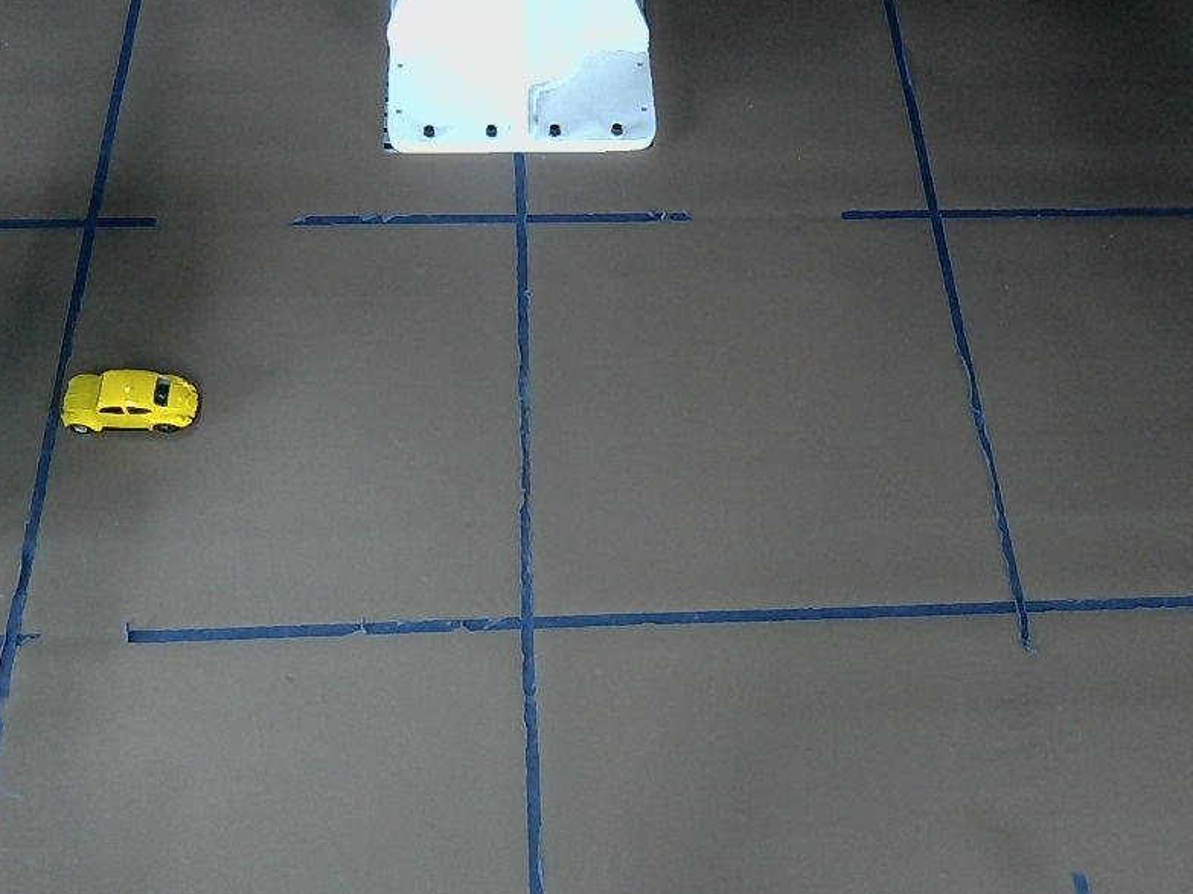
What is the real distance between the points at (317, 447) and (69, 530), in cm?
20.5
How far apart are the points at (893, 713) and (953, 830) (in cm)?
9.3
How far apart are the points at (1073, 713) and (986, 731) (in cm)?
7.1
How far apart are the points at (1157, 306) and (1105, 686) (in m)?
0.380
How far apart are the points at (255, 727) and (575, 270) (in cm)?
48.3
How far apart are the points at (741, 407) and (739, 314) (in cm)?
9.8
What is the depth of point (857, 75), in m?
1.085
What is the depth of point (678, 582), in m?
0.850
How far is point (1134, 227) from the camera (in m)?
1.019
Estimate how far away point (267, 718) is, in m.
0.794
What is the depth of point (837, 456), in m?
0.907
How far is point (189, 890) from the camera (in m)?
0.747
